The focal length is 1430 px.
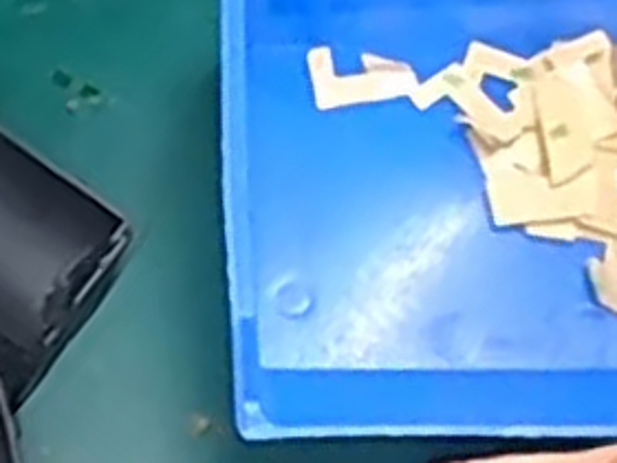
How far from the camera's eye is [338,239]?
0.383 metres

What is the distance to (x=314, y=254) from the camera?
380mm

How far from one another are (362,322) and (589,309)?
0.195 feet

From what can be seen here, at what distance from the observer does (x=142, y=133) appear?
39.2 centimetres

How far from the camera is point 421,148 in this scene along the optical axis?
0.395 meters

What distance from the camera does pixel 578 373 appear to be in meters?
0.376

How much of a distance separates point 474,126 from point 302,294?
6.9cm

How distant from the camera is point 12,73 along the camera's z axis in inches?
15.59

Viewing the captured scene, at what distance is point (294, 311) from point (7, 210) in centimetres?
7.8

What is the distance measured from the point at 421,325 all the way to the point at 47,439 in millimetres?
101

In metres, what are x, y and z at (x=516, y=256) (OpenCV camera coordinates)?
(0.055, 0.006, 0.386)

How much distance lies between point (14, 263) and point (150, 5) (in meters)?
0.098

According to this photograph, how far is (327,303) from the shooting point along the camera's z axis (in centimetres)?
37.5

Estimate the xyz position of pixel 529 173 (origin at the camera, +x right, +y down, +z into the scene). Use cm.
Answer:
(5.9, -1.6, 39.3)

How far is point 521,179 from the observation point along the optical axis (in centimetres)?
39.2

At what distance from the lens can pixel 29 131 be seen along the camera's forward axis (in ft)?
1.280

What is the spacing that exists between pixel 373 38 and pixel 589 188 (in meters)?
0.073

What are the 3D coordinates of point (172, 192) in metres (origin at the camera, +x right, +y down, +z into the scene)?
(-0.037, -0.010, 0.383)
